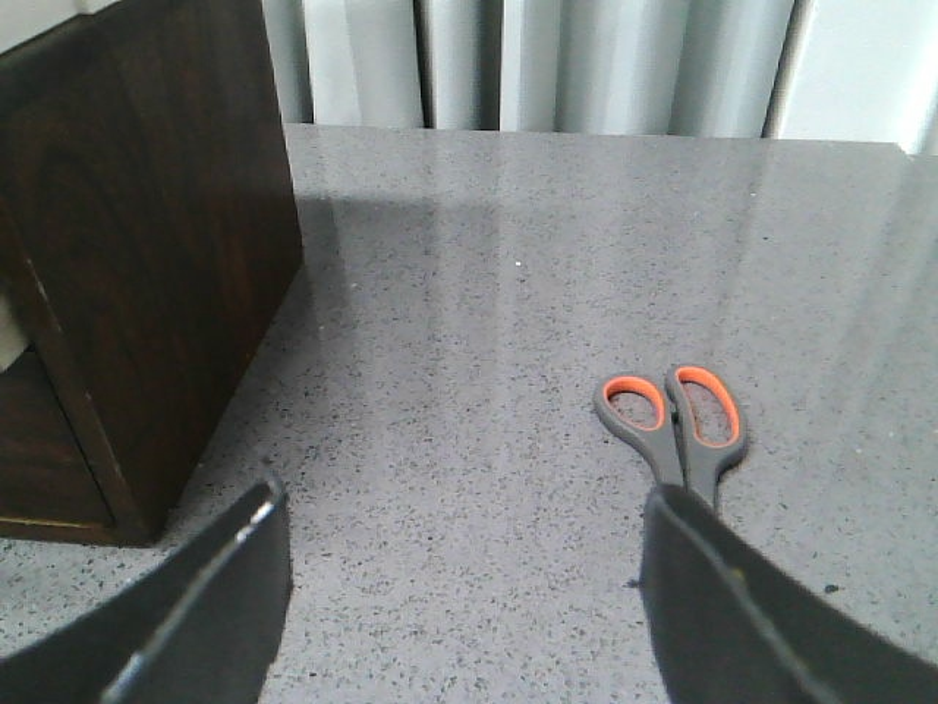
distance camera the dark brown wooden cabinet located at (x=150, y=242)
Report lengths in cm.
roughly 30.1cm
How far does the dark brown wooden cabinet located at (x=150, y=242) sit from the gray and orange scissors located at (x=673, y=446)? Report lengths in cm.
roughly 26.0cm
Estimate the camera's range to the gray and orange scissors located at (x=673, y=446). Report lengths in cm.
roughly 36.1cm
